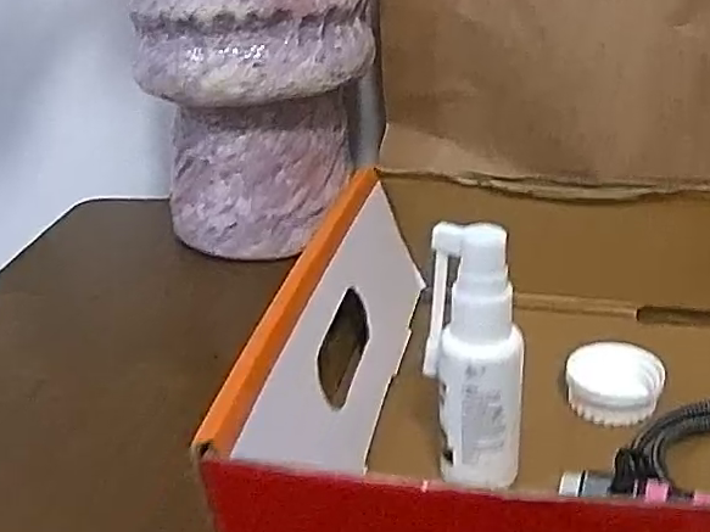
Q1. Hey, quick question: would the white round lid at (616, 384) be too wide for the gripper if the fingers open to 2 centimeters? Answer in JSON.
A1. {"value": true}

Q2. For the white round lid at (616, 384), the stationary target, which direction must the white spray bottle at (475, 356) be moved horizontally in the image? Answer in JSON.
A2. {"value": "right"}

